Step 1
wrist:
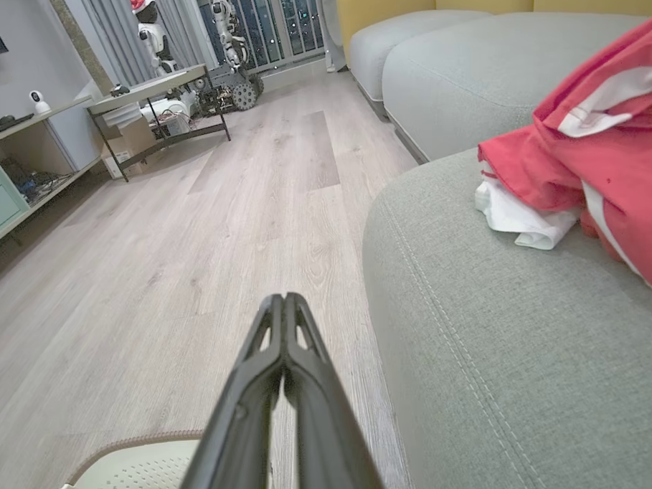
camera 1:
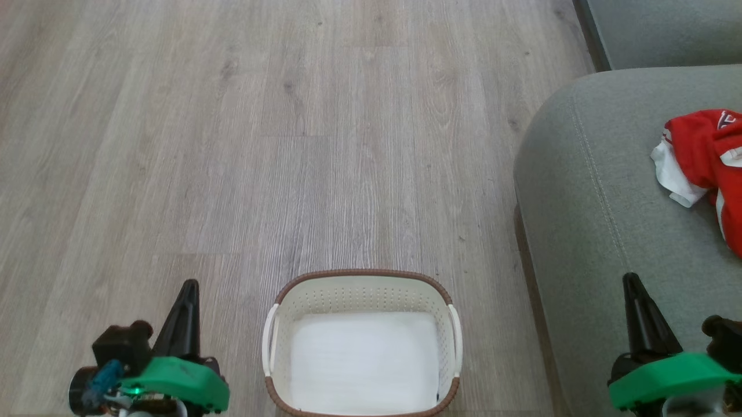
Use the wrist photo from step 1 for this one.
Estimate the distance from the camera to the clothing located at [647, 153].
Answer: 238 millimetres
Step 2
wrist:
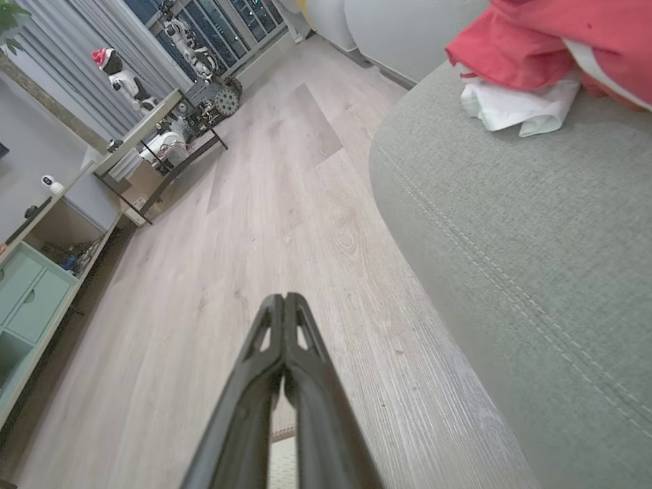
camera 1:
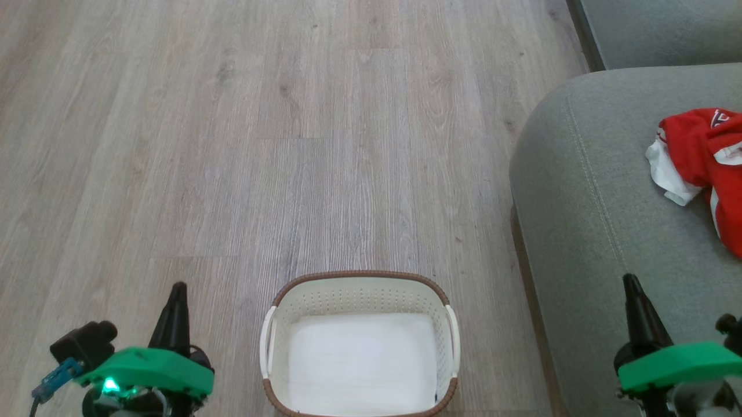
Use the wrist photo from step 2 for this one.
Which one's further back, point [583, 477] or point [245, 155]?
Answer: point [245, 155]
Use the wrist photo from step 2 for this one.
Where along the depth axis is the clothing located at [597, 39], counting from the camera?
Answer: 206 millimetres
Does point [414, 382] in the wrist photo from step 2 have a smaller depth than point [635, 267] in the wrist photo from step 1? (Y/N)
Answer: N
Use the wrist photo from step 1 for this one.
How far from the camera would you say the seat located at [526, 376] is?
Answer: 244 millimetres
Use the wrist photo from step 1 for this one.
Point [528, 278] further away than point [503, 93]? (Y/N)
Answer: N
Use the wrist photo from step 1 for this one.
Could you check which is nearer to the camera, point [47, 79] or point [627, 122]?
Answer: point [627, 122]
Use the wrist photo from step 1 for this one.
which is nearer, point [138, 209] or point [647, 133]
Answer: point [647, 133]
